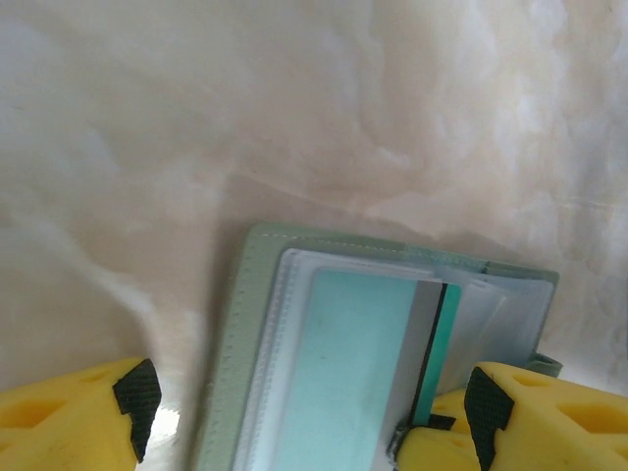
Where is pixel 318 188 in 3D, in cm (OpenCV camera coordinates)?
(0.3, -1.4, 11.2)

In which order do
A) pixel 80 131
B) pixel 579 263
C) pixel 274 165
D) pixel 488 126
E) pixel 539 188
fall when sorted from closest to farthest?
pixel 80 131
pixel 274 165
pixel 488 126
pixel 539 188
pixel 579 263

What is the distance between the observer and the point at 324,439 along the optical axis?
125 millimetres

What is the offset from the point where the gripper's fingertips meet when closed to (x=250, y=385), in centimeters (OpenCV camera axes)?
(-1.7, 0.8, 1.8)

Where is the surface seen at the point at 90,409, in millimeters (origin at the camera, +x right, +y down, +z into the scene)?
(-39, 31, 68)

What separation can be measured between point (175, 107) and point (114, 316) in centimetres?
5.2

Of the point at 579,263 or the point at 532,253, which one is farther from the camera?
the point at 579,263

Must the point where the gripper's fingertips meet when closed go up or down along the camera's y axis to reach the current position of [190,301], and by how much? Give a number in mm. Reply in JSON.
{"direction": "up", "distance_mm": 18}

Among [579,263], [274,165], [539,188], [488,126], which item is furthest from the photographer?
[579,263]

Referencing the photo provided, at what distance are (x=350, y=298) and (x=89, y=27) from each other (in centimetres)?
9.4

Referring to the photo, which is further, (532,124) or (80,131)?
(532,124)

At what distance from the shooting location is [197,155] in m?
0.094

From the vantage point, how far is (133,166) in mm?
88

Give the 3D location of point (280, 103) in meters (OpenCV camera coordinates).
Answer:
(-0.007, -0.035, 0.101)

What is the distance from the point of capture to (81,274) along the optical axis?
0.088 meters

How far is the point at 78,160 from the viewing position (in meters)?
0.082

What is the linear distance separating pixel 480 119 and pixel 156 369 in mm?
132

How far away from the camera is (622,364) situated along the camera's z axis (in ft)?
0.828

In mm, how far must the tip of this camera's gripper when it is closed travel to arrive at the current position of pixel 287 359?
22

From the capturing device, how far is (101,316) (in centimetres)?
9.2

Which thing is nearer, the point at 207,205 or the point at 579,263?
the point at 207,205

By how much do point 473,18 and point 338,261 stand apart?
9.1 centimetres

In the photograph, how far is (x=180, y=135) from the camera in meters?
0.091

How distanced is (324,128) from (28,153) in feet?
0.230

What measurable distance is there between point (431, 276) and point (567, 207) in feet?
0.300

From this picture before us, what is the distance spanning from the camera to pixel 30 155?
7.8cm

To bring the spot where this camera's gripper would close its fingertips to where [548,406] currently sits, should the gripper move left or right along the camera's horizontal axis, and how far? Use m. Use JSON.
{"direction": "right", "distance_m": 0.042}
